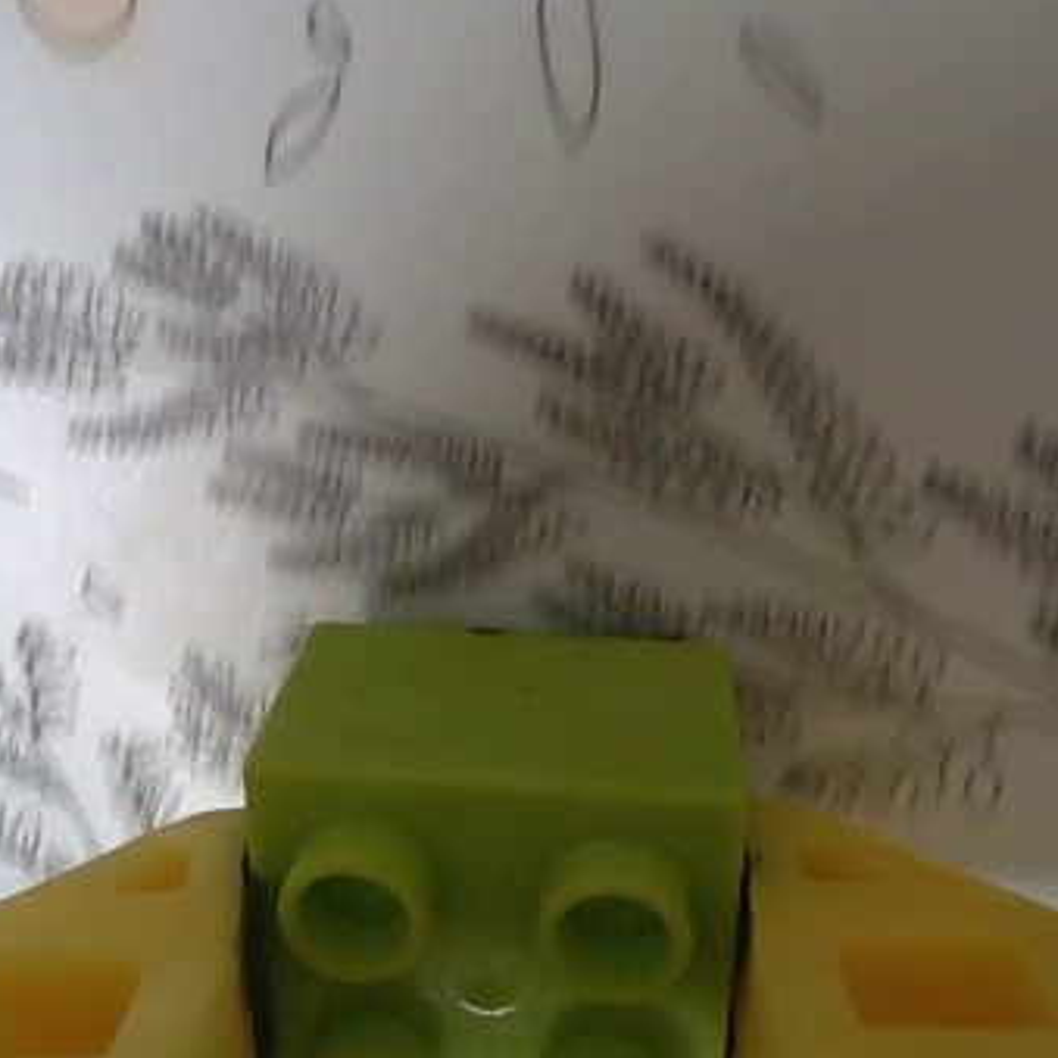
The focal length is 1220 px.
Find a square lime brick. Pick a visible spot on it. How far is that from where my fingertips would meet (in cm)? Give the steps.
Where the fingertips would meet: at (489, 875), depth ≈ 9.3 cm
Square lime brick: at (504, 819), depth ≈ 7.5 cm
Forward = object depth - fingertip depth = 7.5 - 9.3 = -1.8 cm
Right of the fingertips ≈ 0.1 cm
Down from the fingertips ≈ -1.0 cm
Straight-line distance = sqrt(forward^2 + right^2 + down^2) = sqrt((-1.8)^2 + 0.1^2 + (-1.0)^2) = 2.1 cm
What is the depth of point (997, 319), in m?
0.081
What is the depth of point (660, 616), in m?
0.093
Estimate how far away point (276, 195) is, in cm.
8.7
